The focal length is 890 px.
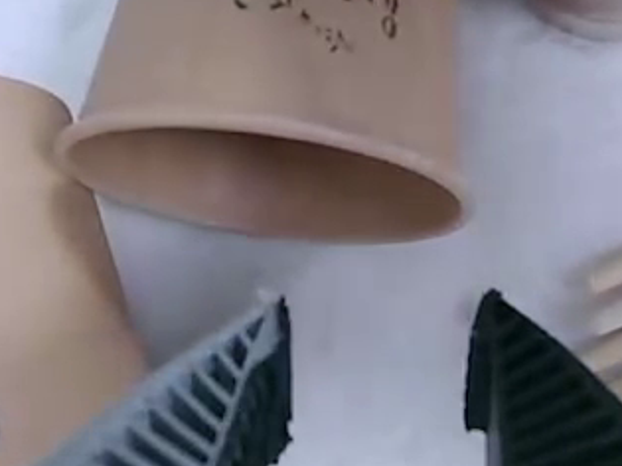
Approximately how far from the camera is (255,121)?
12.5 cm

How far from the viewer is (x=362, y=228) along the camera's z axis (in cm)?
18.7

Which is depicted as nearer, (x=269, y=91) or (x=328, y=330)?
(x=269, y=91)

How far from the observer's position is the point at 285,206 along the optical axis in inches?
7.60

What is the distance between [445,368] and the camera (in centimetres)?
18.7

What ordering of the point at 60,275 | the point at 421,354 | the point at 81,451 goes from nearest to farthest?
the point at 81,451 < the point at 60,275 < the point at 421,354

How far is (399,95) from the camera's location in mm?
134

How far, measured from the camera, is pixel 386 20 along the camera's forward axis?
13.5 cm

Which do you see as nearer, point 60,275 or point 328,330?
point 60,275

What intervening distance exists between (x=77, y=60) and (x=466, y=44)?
9.0cm

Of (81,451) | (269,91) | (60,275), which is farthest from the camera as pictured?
(60,275)

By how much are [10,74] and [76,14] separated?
20 mm

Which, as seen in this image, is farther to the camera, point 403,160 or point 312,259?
point 312,259

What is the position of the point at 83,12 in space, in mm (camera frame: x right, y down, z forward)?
(-53, -52, 209)

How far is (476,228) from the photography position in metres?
0.189

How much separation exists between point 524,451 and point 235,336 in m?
0.042

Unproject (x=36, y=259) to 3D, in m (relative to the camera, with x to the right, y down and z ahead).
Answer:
(-0.047, 0.004, 0.155)

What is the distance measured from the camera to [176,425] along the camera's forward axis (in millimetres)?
104

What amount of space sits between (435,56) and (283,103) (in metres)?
0.032

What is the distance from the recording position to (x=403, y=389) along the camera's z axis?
7.39 inches

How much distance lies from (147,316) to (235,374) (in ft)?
0.288

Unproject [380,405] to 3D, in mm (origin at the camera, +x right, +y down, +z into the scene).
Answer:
(14, 36, 188)

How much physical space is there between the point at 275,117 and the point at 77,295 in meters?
0.056
